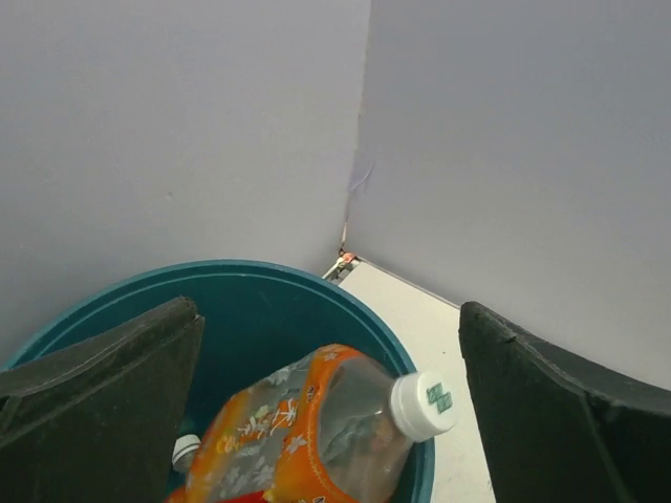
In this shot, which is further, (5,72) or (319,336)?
(319,336)

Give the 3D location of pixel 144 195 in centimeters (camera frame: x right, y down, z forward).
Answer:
(-14.9, -4.4, 35.5)

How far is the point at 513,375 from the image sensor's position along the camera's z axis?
10.1cm

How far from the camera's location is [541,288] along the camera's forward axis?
59.6 centimetres

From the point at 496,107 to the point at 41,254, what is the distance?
17.94 inches

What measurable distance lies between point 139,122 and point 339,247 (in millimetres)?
472

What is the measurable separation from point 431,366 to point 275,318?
32.1 centimetres

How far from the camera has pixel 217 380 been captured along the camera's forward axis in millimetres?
414

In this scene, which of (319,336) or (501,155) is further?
(501,155)

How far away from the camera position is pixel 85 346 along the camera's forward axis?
0.330 feet

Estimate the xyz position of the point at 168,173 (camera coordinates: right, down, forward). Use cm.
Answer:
(-13.4, -6.3, 36.7)

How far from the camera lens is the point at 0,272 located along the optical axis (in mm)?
283

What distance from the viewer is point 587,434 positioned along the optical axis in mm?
70

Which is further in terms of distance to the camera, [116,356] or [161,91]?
[161,91]

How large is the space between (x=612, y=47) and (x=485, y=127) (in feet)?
0.471

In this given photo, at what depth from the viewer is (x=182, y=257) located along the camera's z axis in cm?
42.7

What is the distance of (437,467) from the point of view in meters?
0.505
